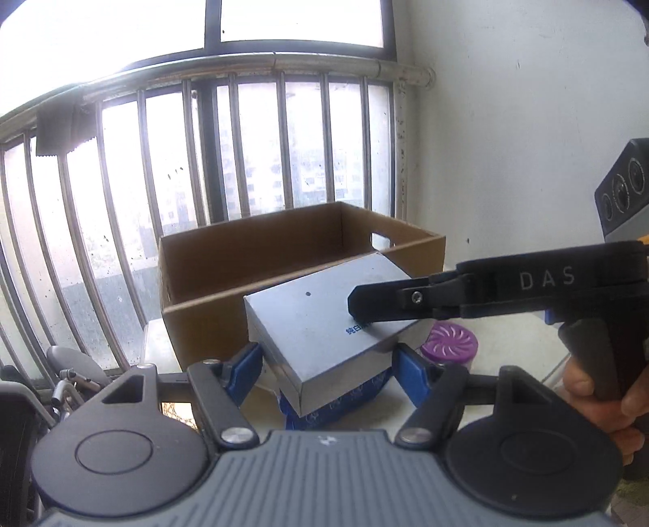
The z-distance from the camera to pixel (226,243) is 62 centimetres.
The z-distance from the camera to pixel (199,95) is 70 centimetres.
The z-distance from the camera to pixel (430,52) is 77 centimetres.
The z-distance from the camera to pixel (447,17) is 65 centimetres.
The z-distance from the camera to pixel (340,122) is 88 centimetres.
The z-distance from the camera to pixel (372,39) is 81 centimetres.
